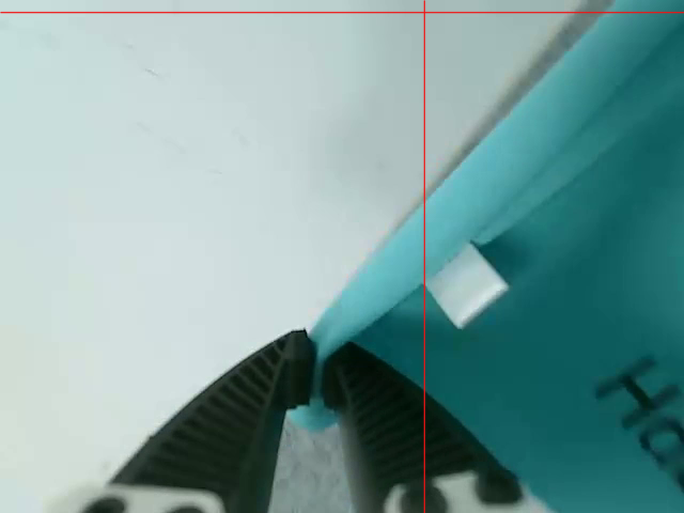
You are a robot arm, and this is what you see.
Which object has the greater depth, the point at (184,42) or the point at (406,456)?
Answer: The point at (184,42)
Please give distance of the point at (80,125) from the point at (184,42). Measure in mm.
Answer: 79 mm
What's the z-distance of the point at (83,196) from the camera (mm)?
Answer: 288 mm
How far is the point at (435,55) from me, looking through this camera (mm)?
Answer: 263 mm
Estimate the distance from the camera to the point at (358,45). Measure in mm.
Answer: 264 mm
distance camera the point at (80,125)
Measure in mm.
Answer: 283 mm
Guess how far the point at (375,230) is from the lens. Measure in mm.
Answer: 277 mm
